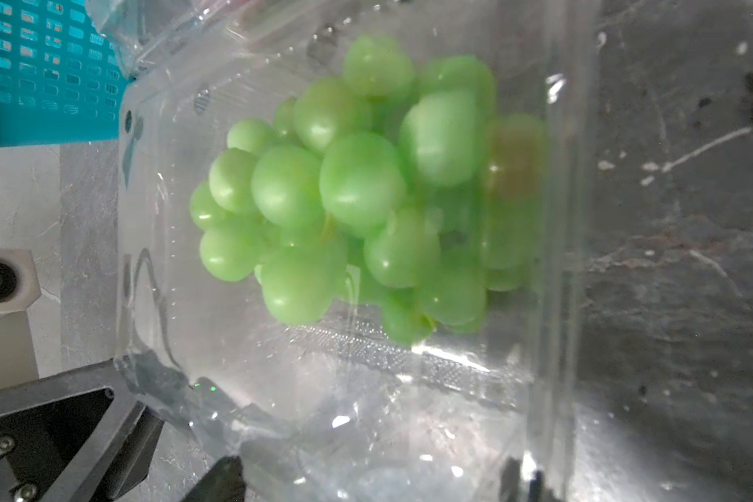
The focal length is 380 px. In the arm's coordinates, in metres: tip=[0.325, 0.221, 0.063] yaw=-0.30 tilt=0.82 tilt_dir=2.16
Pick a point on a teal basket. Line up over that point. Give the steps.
Teal basket: at (35, 80)
Spot straight below the gripper: (460, 424)
Offset right in the image ≈ -0.298 m
Offset up in the image ≈ 0.173 m
Image right, in the arm's axes = (cos(yaw), sin(yaw)) = (cos(-0.30), sin(-0.30)) = (0.955, -0.296)
Image up, in the arm's axes = (-sin(yaw), cos(yaw)) = (0.296, 0.955)
Move = offset right * image right + offset up * image up = -0.298 * (0.955, -0.296) + 0.173 * (0.296, 0.955) = (-0.233, 0.253) m
Goal = tip + move = (0.325, 0.221) + (-0.233, 0.253) = (0.092, 0.474) m
Length of the move = sqrt((-0.233)^2 + 0.253^2) = 0.344 m
Lined up already (within 0.02 m)? 0.344 >= 0.02, so no
